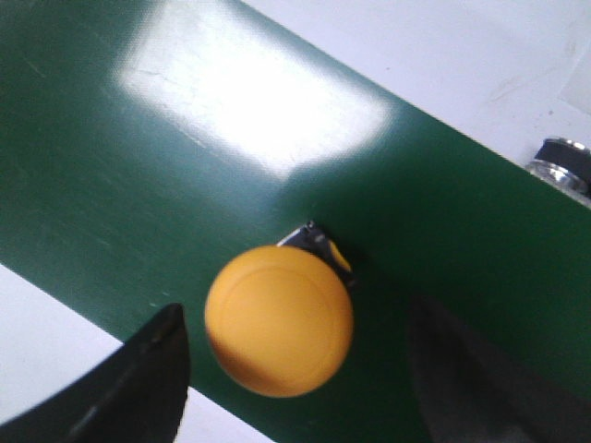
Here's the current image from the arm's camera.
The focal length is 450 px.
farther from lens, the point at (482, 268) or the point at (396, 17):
the point at (396, 17)
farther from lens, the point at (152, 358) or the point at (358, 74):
the point at (358, 74)
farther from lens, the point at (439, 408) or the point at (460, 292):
the point at (460, 292)
